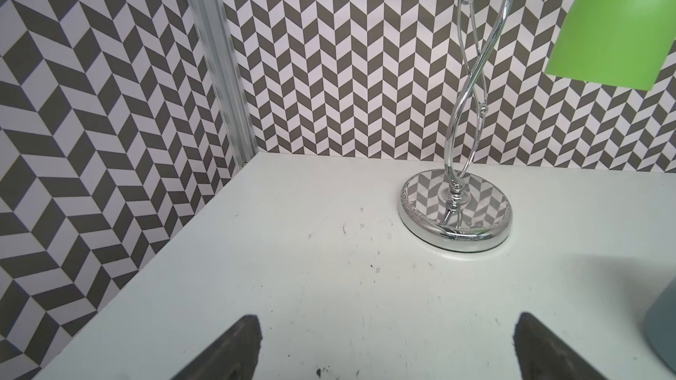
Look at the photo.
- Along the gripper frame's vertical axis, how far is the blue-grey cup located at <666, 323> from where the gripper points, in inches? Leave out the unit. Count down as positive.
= 4.0
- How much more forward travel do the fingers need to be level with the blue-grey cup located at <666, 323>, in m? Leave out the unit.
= 0.069
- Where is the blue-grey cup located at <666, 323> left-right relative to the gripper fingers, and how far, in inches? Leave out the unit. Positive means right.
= 9.1
